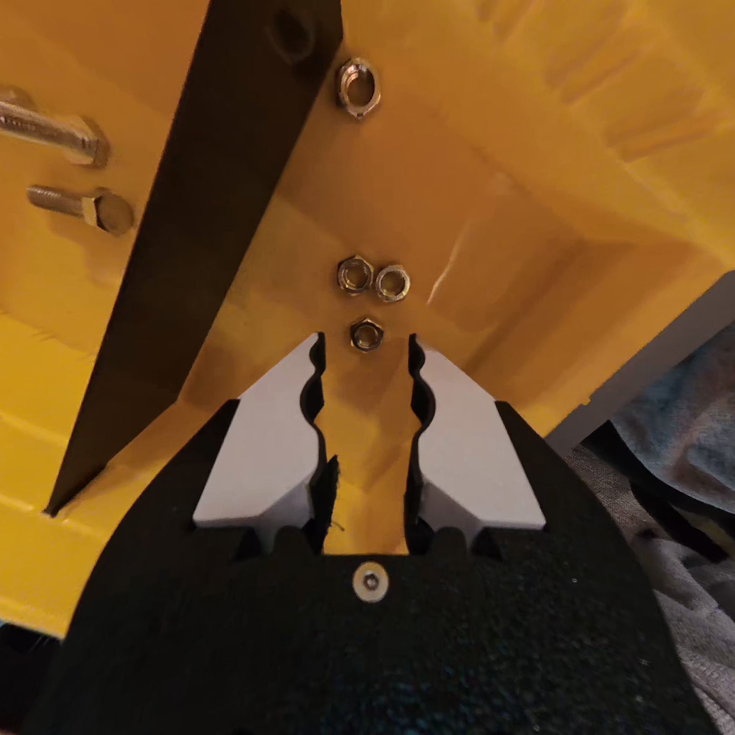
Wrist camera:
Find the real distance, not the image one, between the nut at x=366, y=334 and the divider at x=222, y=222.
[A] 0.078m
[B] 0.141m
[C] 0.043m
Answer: [A] 0.078m
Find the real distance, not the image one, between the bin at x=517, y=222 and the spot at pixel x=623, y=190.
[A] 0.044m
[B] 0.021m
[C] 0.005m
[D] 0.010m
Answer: [A] 0.044m
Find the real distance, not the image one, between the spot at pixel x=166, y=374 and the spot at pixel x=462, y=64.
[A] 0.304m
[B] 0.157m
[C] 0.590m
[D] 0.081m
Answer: [B] 0.157m
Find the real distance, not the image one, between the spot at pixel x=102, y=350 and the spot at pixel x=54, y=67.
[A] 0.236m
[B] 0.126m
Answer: [B] 0.126m
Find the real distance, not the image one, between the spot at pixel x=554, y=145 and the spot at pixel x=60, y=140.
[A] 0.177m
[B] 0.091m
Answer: [A] 0.177m
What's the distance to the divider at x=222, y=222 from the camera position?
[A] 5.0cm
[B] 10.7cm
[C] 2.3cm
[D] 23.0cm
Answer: [B] 10.7cm
